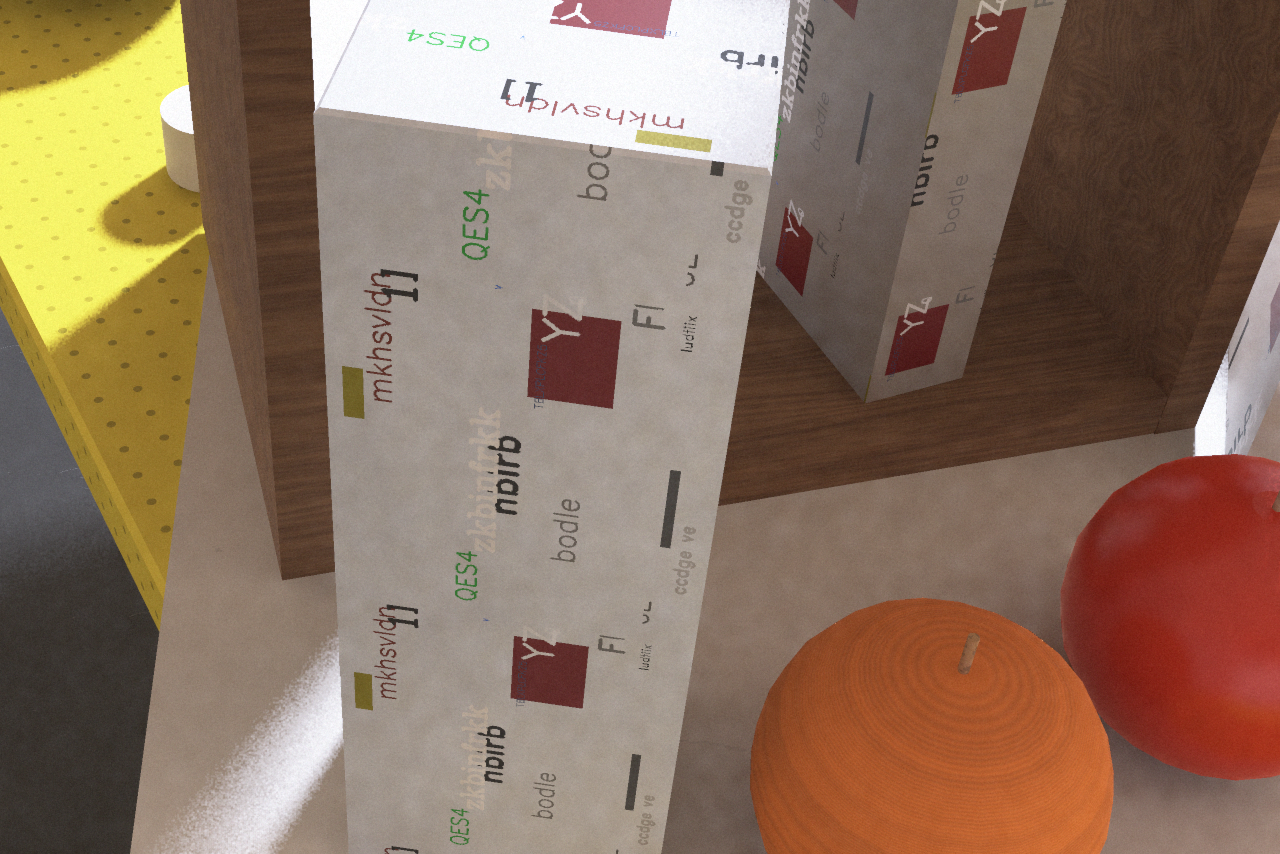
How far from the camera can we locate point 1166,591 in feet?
1.294

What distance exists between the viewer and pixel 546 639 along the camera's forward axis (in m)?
0.336

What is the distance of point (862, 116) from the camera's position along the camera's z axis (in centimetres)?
47.0

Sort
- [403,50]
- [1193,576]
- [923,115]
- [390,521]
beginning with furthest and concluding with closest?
1. [923,115]
2. [1193,576]
3. [390,521]
4. [403,50]

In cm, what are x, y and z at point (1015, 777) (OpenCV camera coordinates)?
(7.5, 7.0, 34.5)

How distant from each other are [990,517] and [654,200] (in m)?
0.258

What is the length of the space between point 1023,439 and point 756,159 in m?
0.272

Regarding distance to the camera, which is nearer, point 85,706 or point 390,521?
point 390,521

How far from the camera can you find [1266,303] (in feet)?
1.705

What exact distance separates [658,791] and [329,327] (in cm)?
13.2

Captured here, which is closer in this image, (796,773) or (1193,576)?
(796,773)

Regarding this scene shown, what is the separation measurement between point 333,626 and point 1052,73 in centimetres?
29.0

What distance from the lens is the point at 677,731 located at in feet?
1.149

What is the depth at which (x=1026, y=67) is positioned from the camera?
44.3cm

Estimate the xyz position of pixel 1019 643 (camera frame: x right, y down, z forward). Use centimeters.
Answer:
(8.1, 4.6, 36.8)

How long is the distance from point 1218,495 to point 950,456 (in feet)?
0.370

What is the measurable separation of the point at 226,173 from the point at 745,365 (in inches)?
6.44

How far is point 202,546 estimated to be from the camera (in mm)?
462

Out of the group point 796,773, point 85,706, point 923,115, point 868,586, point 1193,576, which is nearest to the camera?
point 796,773

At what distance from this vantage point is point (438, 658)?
1.127ft

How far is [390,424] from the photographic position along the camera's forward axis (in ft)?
0.994

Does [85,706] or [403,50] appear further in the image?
[85,706]

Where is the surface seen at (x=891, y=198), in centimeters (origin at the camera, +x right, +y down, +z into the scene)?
(6.8, -6.2, 46.6)
